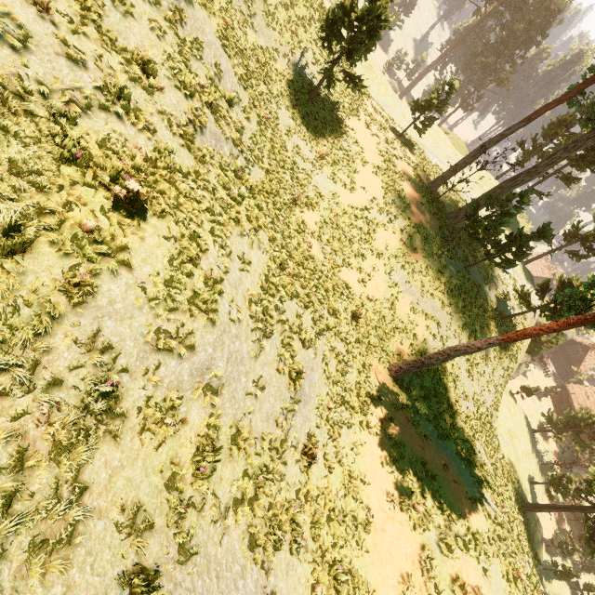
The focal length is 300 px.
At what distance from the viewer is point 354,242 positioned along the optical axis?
19.2m

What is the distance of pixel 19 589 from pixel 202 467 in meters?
3.09

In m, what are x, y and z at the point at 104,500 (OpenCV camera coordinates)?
(-2.78, 2.93, 4.29)

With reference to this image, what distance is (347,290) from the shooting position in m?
17.2

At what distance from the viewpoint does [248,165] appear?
12688 millimetres

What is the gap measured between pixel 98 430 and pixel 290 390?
5824 millimetres

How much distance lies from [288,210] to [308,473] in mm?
11904

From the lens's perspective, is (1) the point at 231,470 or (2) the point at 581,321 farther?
(2) the point at 581,321

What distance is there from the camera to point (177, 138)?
340 inches

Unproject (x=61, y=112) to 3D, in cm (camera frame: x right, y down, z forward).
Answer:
(-441, -345, 556)

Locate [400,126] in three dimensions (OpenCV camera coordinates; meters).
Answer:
(11.74, -19.50, 34.00)

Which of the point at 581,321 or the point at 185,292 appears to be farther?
the point at 581,321

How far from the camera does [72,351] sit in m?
4.50

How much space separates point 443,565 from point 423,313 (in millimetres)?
13307

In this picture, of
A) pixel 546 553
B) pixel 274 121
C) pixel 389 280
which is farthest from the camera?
pixel 546 553

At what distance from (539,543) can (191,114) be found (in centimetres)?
4396

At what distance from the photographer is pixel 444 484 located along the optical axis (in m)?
13.9

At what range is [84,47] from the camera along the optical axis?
6.57 meters

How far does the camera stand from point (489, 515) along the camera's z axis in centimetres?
1361

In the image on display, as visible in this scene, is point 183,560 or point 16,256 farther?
point 183,560

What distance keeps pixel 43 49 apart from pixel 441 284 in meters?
22.6

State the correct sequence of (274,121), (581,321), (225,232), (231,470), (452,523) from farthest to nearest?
(274,121)
(452,523)
(581,321)
(225,232)
(231,470)

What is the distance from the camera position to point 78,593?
11.5 ft
